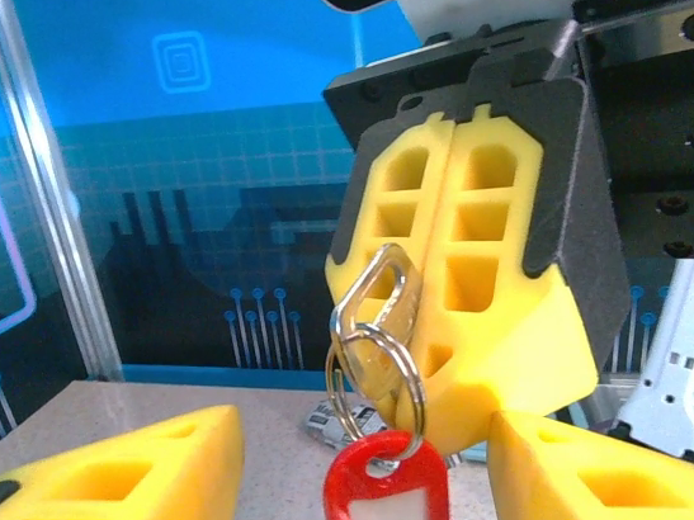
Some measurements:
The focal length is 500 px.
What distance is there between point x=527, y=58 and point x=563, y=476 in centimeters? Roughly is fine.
approximately 8 cm
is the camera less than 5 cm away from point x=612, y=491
no
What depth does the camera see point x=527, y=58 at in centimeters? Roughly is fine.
approximately 10 cm
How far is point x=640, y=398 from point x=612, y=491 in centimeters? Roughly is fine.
approximately 36 cm
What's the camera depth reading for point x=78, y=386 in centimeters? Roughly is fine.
approximately 82 cm
